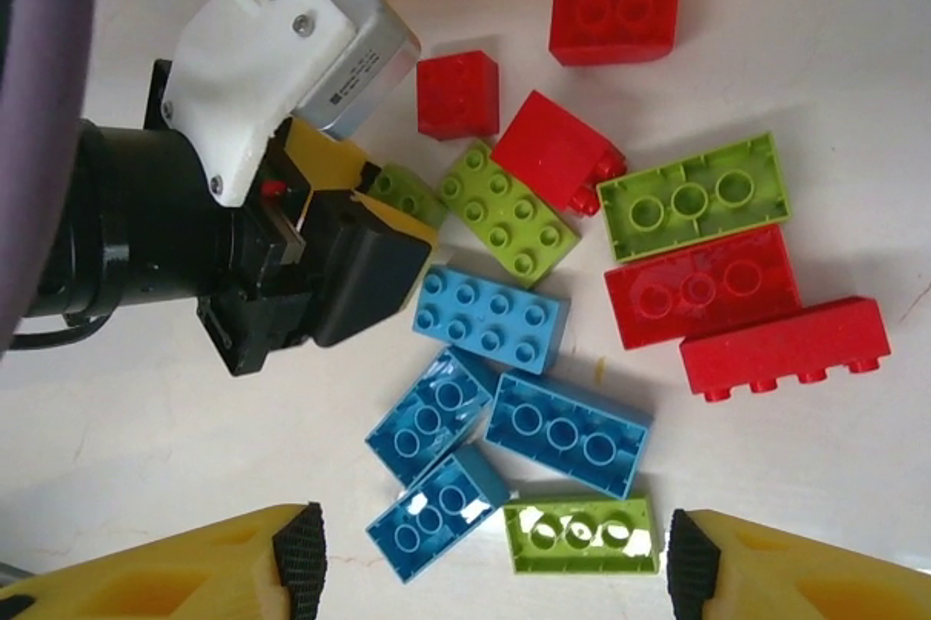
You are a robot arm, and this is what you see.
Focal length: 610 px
Which direction should a lid resting on the green lego located at (722, 192) be shifted in the image to cover the blue lego located at (510, 326) instead, left or right?
left
Would the green lego located at (722, 192) survive a crop that discards the left half of the image?
yes
If the robot kept only the left half of the image, would the red lego located at (616, 11) still be visible?
no
Is it accurate to tell a viewer of this photo that the red lego located at (616, 11) sits on the left side of the blue brick located at (463, 491)?
no
